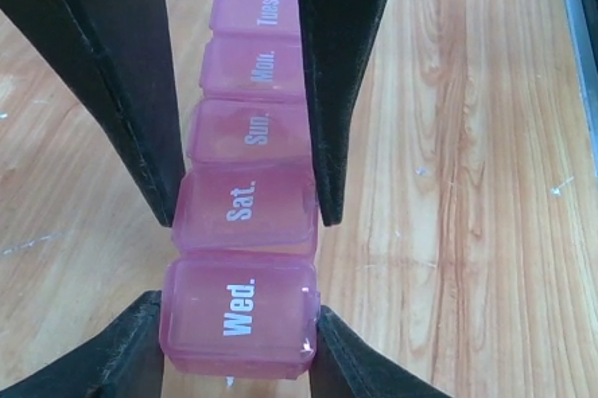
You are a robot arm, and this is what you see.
width (the pink pill box at (239, 311)) = 1.5 inches.
range to the pink pill box at (239, 311) = 5.1 inches.
